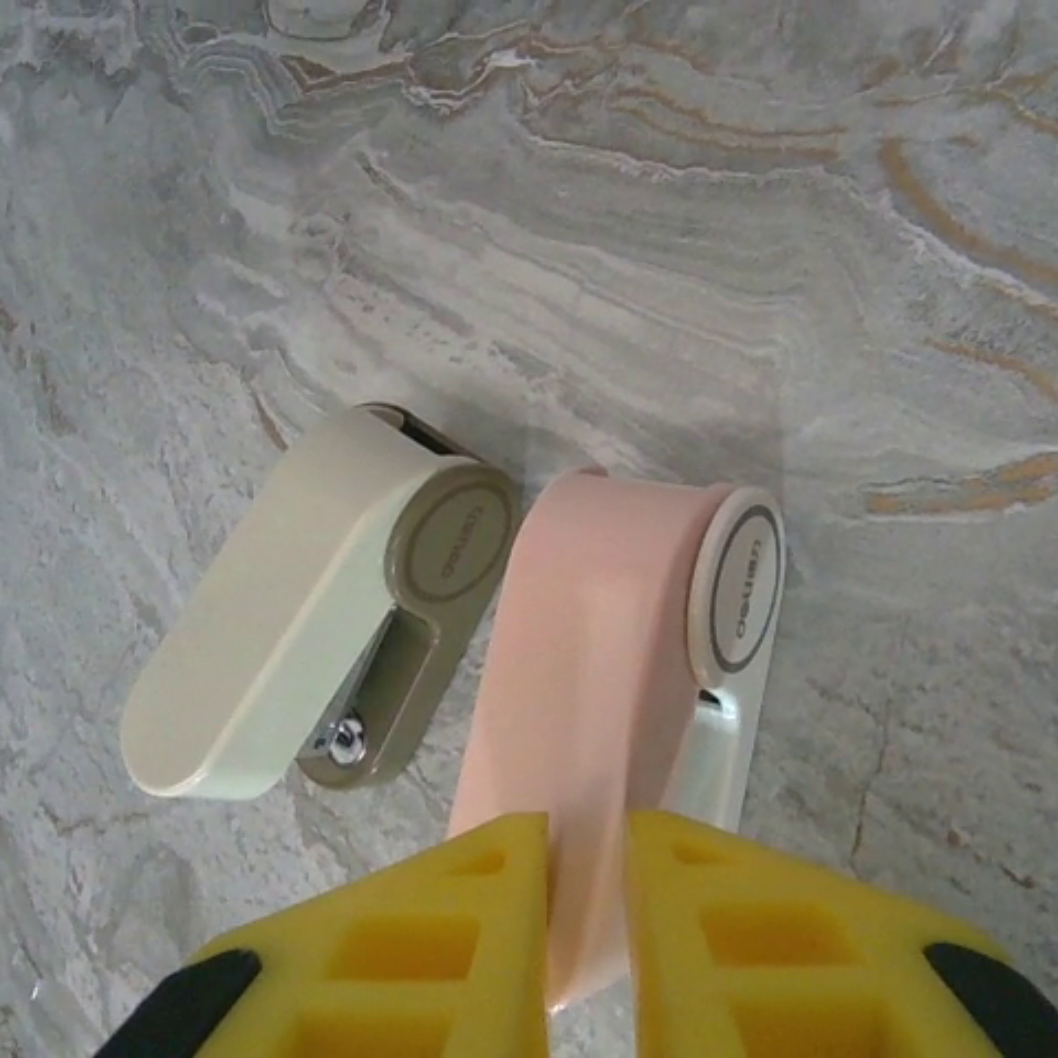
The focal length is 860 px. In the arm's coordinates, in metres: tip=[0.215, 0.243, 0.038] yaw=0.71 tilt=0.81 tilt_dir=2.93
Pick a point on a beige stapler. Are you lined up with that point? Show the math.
Beige stapler: pixel (307, 629)
Going straight down, the gripper lands at: (594, 855)
Error right in the picture ≈ -0.046 m
Error up in the picture ≈ 0.026 m
Picture right, in the arm's axes = (cos(yaw), sin(yaw)) = (cos(0.71), sin(0.71)) = (0.758, 0.652)
Picture up, in the arm's axes = (-sin(yaw), cos(yaw)) = (-0.652, 0.758)
Move = error right · picture right + error up · picture up = -0.046 · (0.758, 0.652) + 0.026 · (-0.652, 0.758) = (-0.052, -0.010) m
Target = tip + move = (0.215, 0.243) + (-0.052, -0.010) = (0.163, 0.233) m
Length of the move = √((-0.052)² + (-0.010)²) = 0.053 m
Lined up (within 0.02 m)? 0.053 ≥ 0.02, so no
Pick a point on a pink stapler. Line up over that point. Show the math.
Pink stapler: pixel (616, 640)
Going straight down, the gripper lands at: (594, 855)
Error right in the picture ≈ 0.004 m
Error up in the picture ≈ 0.023 m
Picture right, in the arm's axes = (cos(yaw), sin(yaw)) = (cos(0.71), sin(0.71)) = (0.758, 0.652)
Picture up, in the arm's axes = (-sin(yaw), cos(yaw)) = (-0.652, 0.758)
Move = error right · picture right + error up · picture up = 0.004 · (0.758, 0.652) + 0.023 · (-0.652, 0.758) = (-0.012, 0.020) m
Target = tip + move = (0.215, 0.243) + (-0.012, 0.020) = (0.203, 0.263) m
Length of the move = √((-0.012)² + 0.020²) = 0.023 m
Lined up before the move (within 0.02 m)? 0.023 ≥ 0.02, so no
